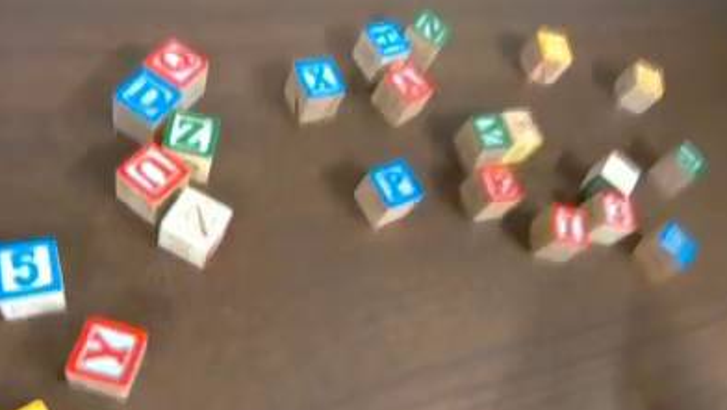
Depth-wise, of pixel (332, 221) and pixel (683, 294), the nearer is pixel (332, 221).
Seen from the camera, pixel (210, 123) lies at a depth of 38.4 centimetres.
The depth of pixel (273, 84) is 45.6 centimetres.
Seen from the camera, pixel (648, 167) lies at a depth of 56.1 centimetres.
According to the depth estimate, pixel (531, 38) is 55.1 centimetres from the camera.
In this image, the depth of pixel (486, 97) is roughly 52.9 centimetres.
